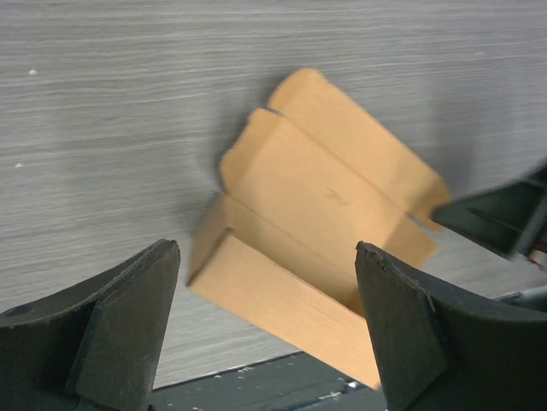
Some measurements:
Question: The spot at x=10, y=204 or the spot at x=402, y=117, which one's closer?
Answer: the spot at x=10, y=204

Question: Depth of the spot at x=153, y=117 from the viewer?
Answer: 28.3 centimeters

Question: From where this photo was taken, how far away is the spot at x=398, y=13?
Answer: 33.3 centimeters

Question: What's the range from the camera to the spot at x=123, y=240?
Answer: 28.8 centimeters

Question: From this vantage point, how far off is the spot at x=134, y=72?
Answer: 27.5 centimeters

